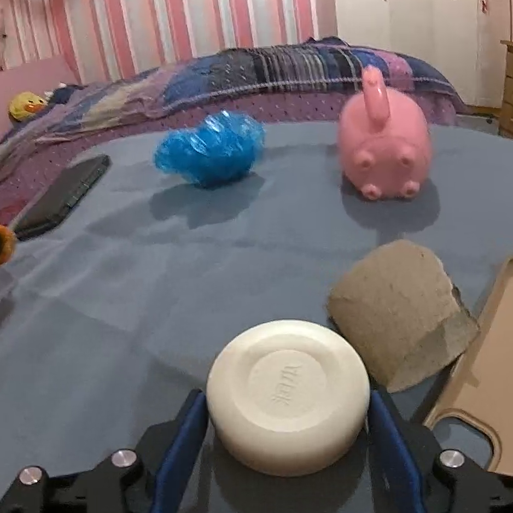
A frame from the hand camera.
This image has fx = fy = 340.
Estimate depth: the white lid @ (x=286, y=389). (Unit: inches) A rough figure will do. About 4 inches
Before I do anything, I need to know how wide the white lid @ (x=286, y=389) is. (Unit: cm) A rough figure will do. About 6 centimeters
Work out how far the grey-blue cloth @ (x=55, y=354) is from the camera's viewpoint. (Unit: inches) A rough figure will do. About 7 inches
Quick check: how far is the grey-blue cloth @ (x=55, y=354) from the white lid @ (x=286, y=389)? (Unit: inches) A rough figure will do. About 6 inches
